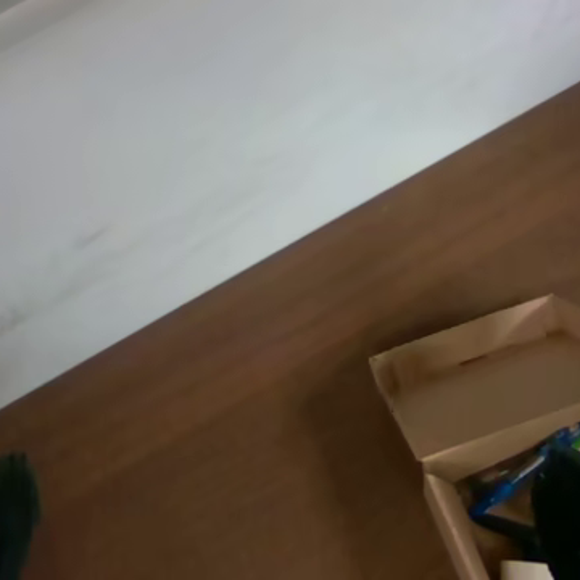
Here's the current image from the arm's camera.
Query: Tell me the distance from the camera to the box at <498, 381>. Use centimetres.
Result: 49.5 cm
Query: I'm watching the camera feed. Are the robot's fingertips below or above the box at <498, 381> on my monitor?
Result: below
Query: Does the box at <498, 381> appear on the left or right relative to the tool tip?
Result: right
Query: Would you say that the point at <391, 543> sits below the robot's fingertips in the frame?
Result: yes
